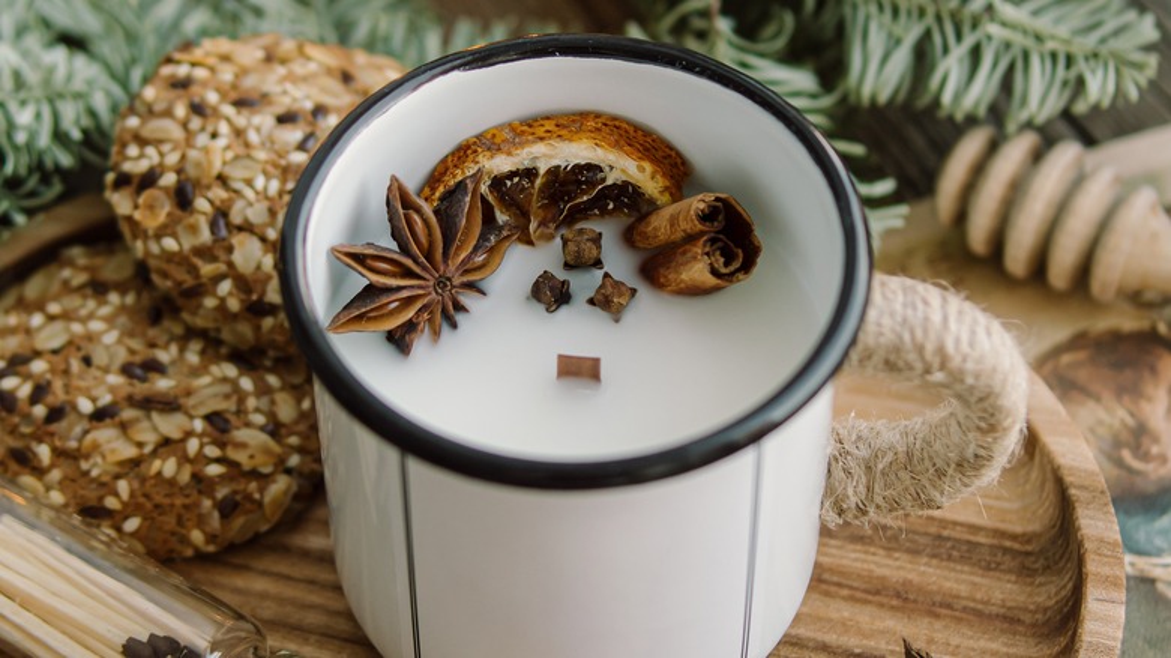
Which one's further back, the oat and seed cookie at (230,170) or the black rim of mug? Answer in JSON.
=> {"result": "oat and seed cookie"}
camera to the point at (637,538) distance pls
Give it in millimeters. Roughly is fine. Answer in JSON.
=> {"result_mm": 277}
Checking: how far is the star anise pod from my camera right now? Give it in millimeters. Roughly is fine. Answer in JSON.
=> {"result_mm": 310}
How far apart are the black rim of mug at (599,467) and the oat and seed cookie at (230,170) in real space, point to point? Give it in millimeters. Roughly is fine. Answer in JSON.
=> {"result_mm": 116}
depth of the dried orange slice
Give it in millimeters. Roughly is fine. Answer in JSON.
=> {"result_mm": 319}
